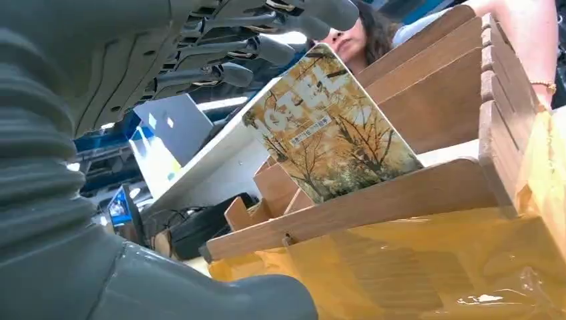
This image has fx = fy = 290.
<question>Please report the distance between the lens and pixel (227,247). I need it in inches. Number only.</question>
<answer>7.8</answer>
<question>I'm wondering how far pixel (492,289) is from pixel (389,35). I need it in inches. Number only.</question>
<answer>32.7</answer>
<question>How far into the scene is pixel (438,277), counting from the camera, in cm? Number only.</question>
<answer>9.8</answer>
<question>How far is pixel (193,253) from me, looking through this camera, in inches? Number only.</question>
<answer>32.2</answer>
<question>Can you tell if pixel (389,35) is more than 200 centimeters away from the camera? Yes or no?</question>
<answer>no</answer>
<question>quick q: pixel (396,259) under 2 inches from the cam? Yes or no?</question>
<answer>no</answer>
